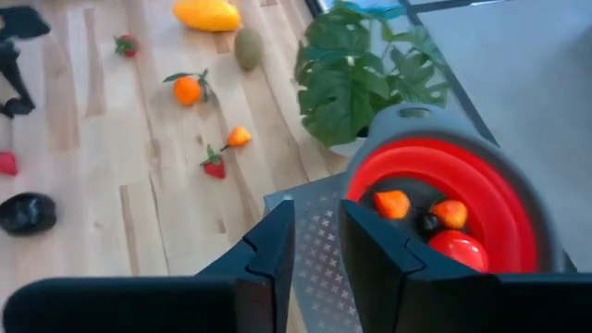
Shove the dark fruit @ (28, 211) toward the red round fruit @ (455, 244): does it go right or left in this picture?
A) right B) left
A) right
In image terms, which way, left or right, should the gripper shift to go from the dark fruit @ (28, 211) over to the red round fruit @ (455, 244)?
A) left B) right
B) right
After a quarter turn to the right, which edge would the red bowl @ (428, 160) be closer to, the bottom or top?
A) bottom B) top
A) bottom
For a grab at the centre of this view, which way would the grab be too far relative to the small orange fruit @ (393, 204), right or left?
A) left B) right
A) left
